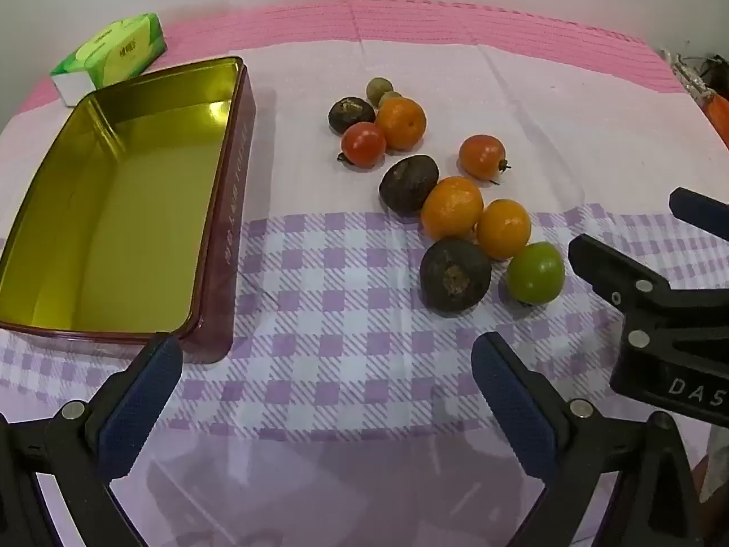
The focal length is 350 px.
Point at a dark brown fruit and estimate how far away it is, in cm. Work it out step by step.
Pixel: (408, 183)
Endpoints: (391, 209), (425, 155)
Apparent size = sqrt((425 - 391)^2 + (209 - 155)^2) = 64 px
Real size ≈ 4.3 cm
Distance from the camera = focal length * real size / apparent size = 350 * 4.3 / 64 = 23.5 cm
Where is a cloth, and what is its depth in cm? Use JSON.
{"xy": [343, 448], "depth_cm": 16.0}
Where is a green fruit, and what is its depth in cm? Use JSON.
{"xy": [533, 277], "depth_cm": 17.4}
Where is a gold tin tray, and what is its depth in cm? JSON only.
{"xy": [123, 241], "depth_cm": 23.8}
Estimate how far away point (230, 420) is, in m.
0.170
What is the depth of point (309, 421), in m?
0.169
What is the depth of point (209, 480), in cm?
15.1
